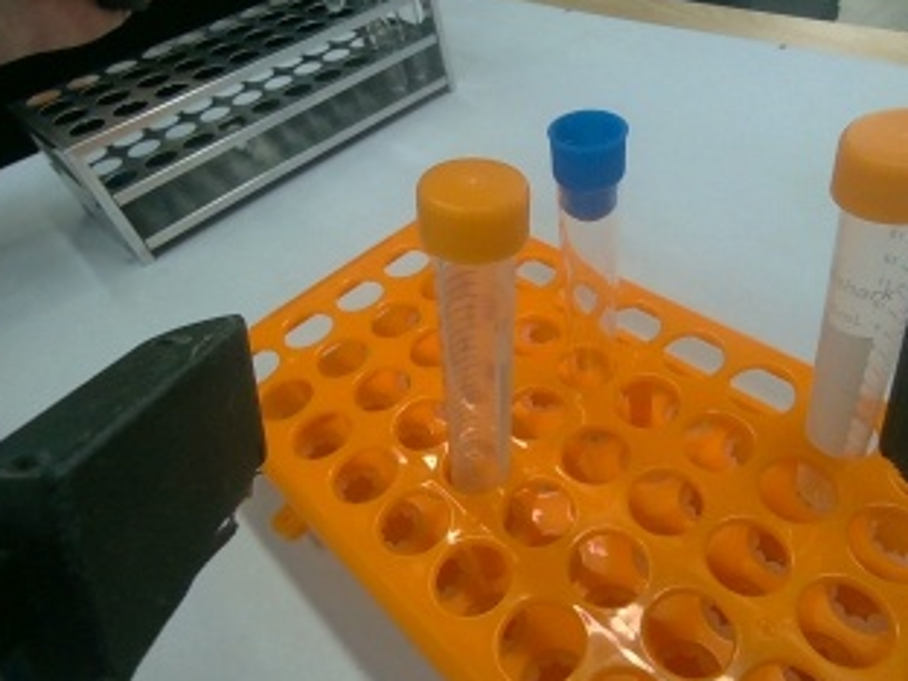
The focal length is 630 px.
To stop the orange-capped tube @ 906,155 from being pushed sideways into the blue cap @ 589,132, which side of the orange-capped tube should a stopper go on, right or left, as the camera sees it?

Left.

Suppose the image is cut down the middle and the two halves trade places. Would the orange-capped tube then sit in the left-hand half?

Yes.

To slide the orange rack @ 688,554 toward the centre of the photo, which side of it should I push, right or left?

Right.

A person stands in front of the camera, facing it. Which of their hands, left or right, is nearer to the orange rack @ 688,554?

Left.

